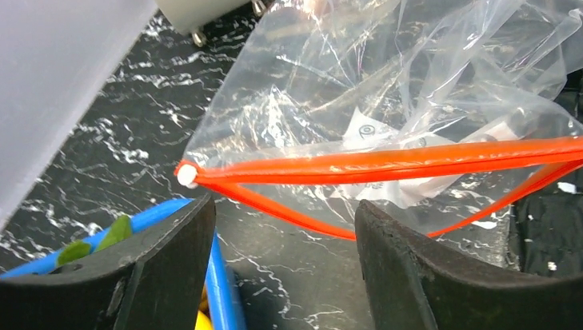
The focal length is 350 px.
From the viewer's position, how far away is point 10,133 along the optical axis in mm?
562

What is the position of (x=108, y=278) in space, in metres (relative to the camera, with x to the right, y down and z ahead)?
(-0.036, 0.022, 0.068)

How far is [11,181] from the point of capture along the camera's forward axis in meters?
0.575

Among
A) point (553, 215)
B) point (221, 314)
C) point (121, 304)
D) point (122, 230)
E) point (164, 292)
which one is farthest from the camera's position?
point (553, 215)

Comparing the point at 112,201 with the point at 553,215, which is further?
the point at 112,201

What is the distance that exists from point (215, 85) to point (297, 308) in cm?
38.3

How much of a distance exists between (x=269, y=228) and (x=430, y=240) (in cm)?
33.8

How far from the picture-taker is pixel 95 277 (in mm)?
68

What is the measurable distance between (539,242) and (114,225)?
0.413m

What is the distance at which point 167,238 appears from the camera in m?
0.098

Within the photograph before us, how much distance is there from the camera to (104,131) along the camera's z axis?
0.601 metres

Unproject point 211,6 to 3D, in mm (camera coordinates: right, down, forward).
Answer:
(-134, -267, 578)

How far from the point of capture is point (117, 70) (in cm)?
68.3

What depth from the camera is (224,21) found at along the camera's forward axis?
669 mm

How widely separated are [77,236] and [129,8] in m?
0.491

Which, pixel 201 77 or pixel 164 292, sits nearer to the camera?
pixel 164 292

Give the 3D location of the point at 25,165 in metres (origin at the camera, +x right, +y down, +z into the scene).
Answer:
(-0.462, 0.001, 0.588)

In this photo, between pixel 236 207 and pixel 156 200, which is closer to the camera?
pixel 236 207

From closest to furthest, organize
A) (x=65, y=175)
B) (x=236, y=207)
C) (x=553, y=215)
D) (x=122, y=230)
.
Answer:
(x=122, y=230)
(x=553, y=215)
(x=236, y=207)
(x=65, y=175)

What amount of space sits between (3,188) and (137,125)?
0.805 feet

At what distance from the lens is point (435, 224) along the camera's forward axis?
14.90 inches

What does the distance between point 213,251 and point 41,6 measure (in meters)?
0.566

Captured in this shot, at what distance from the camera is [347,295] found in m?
0.365
